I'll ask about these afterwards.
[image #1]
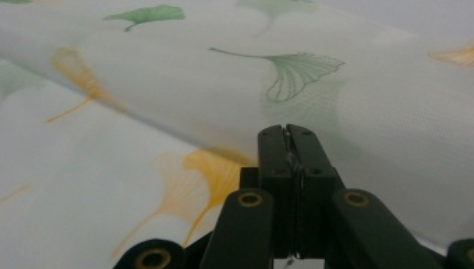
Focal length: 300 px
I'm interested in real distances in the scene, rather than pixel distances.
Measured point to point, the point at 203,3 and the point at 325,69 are 4.5 inches apart.
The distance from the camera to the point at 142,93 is 7.9 inches.
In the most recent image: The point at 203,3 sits 9.2 inches from the camera.
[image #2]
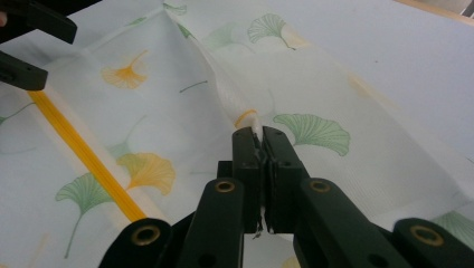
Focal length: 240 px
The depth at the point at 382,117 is 8.5 inches.
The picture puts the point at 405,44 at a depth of 10.7 inches.
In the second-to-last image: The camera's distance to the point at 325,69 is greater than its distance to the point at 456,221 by 2.2 inches.
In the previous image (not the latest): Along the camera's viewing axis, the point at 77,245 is 6.0 inches out.
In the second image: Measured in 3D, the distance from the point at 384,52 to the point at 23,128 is 14.6 inches.
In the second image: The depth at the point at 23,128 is 8.7 inches.
